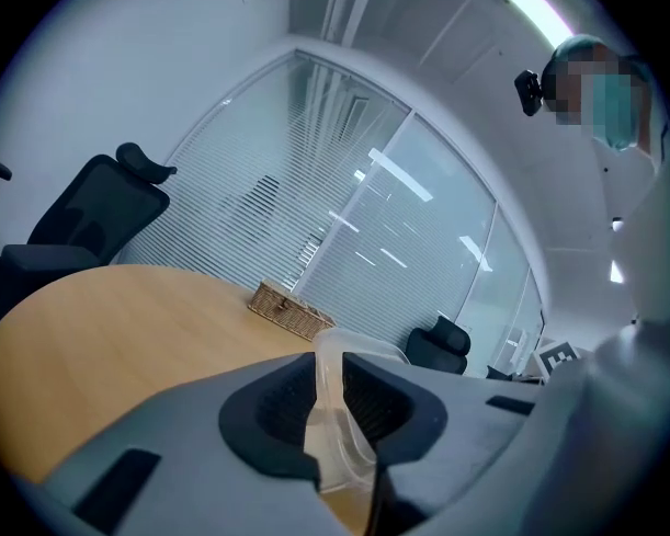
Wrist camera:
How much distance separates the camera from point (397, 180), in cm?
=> 97.0 centimeters.
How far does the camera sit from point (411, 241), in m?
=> 0.999 meters.
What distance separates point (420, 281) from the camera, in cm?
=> 102.1 centimeters.
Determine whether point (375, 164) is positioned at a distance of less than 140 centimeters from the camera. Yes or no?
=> Yes.
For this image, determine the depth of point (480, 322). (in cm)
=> 118.5 centimeters.
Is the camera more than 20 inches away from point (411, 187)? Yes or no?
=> Yes.
